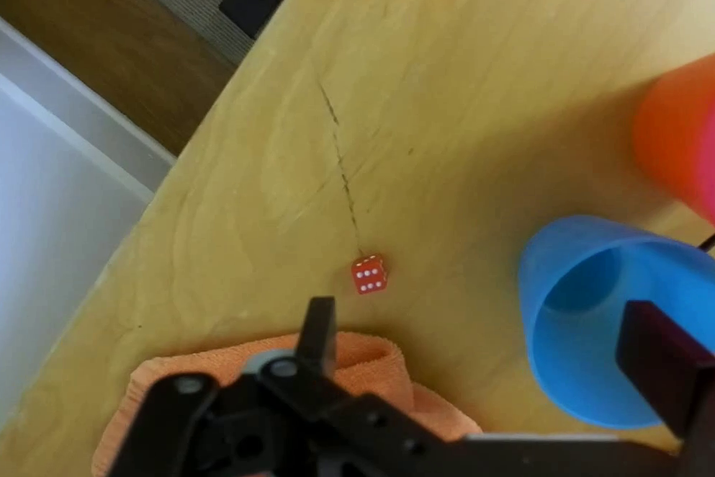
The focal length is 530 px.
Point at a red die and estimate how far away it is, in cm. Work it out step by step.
Position in the image: (369, 275)
Edge pixels: (364, 255), (373, 292)
Apparent span = √((373 − 364)² + (292 − 255)²) = 38 px
Actual span ≈ 1.9 cm
Depth = focal length × actual span / apparent span = 530 × 1.9 / 38 = 26.5 cm
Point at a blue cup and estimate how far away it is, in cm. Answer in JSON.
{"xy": [586, 328], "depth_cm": 26.7}
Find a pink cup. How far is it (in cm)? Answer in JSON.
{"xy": [713, 158], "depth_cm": 16.2}
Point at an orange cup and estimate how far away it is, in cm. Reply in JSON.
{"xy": [668, 136], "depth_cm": 20.1}
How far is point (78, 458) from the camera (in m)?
0.337
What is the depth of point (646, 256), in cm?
24.9
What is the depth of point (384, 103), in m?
0.256
